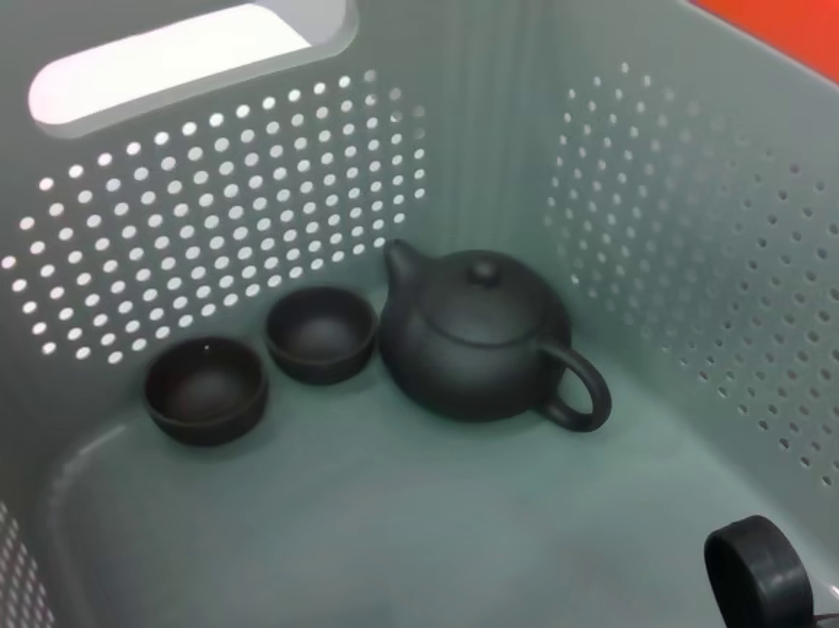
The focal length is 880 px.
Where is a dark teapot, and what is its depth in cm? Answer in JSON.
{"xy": [475, 329], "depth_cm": 36.1}
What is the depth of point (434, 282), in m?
0.379
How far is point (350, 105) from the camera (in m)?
0.347
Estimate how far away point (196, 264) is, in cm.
35.2
